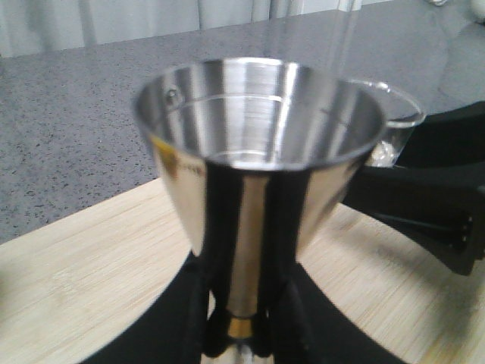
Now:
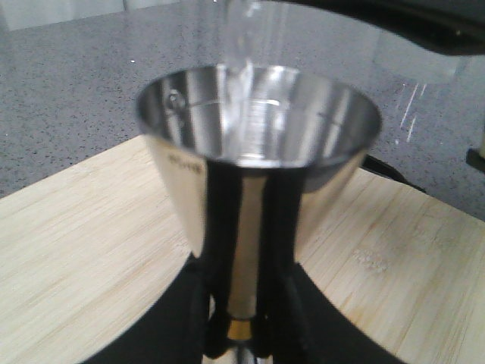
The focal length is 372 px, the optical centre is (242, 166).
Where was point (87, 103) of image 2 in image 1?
hidden
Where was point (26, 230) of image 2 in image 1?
[124, 233]
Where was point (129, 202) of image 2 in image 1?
hidden
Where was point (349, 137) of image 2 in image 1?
moved
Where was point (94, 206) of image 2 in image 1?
hidden
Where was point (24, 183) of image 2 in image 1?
[117, 188]
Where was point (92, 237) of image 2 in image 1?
[183, 246]
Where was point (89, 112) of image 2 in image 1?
hidden
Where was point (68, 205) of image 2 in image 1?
[160, 213]
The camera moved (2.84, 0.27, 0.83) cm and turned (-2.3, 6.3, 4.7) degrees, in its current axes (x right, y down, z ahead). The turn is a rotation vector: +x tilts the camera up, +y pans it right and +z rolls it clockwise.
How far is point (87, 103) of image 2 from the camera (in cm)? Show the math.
In image 1: hidden, so can't triangulate
Estimated depth ~ 35.6 cm
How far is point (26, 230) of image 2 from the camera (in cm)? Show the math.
In image 1: (124, 233)
Lens distortion: small
With the camera's turn undone = (124, 233) rotated by (2.3, -6.3, -4.7) degrees = (84, 232)
Parallax in x = 84 - 26 = 58 px
Pixels from centre = 84 - 242 = -158 px
Depth = (focal length * move right - pixels from centre * move ahead) / parallax = (372 * 2.84 - (-158) * 0.83) / 58 = (1056.48 - (-131.14)) / 58 = 1187.62 / 58 = 20.5 cm
